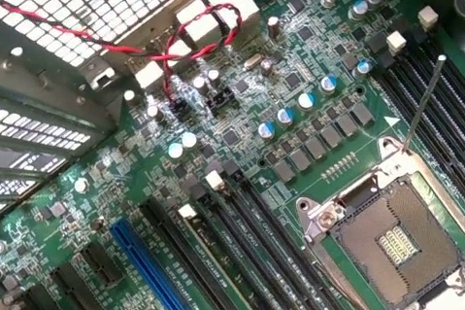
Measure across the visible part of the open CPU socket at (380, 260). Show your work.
Real span ≈ 7.9 cm
Edges: (339, 290), (457, 205)
Apparent span = √((457 - 339)² + (290 - 205)²) = 145 px
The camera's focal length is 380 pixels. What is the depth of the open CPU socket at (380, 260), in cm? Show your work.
Distance from the camera = focal length × real span / apparent span = 380 × 7.9 / 145 = 20.7 cm
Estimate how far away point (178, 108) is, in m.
0.197
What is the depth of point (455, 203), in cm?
20.9
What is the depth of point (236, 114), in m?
0.213
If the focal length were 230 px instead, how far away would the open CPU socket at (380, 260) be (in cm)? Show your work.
Distance from the camera = focal length × real span / apparent span = 230 × 7.9 / 145 = 12.5 cm
